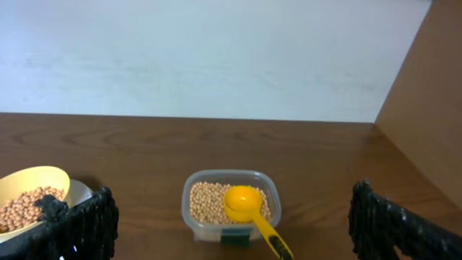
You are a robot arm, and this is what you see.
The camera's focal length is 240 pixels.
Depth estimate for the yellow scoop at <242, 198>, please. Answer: roughly 39.8 centimetres
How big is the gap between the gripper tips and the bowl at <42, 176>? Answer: roughly 43.1 centimetres
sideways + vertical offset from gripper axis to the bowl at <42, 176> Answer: left 31.4 centimetres, then down 16.3 centimetres
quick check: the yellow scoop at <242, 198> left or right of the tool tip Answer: right
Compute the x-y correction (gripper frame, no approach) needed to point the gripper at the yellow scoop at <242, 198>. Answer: right 2.3 centimetres, then down 20.2 centimetres
